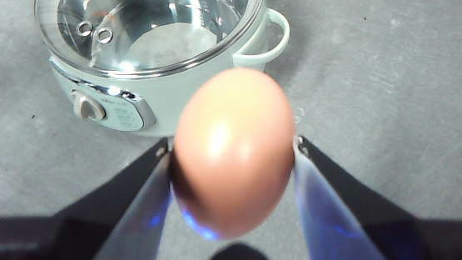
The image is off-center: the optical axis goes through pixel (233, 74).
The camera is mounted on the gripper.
**Question:** Could you estimate the x, y, z coordinates of the pot side handle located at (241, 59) relative to the camera? I'd like them in centimeters, and the axes are x right, y down, z forward.
**Answer:** (0.8, -1.4, 35.5)

**Question:** Where would the egg be in the camera's coordinate system (x right, y down, z forward)? Give x, y, z in centimeters.
**Answer:** (0.0, 2.1, 11.0)

**Question:** how far is the round knob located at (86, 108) from the camera along each axis (x right, y down, z forward)? give three numbers in centimeters.
**Answer:** (-14.4, 3.4, 37.1)

